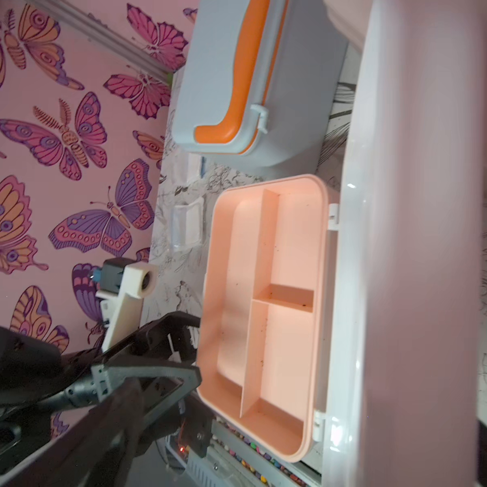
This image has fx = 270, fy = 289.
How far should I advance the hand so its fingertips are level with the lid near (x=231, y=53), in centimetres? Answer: 29.0 centimetres
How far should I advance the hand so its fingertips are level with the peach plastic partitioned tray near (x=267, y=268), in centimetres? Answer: 17.5 centimetres
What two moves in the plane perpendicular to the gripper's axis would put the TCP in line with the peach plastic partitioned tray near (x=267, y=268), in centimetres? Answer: left 1.0 centimetres, down 6.1 centimetres
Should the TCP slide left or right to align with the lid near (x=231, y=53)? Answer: left
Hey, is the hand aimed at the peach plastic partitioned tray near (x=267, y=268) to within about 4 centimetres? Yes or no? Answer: no
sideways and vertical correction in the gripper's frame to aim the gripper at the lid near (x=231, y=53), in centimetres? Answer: left 5.0 centimetres, up 12.3 centimetres
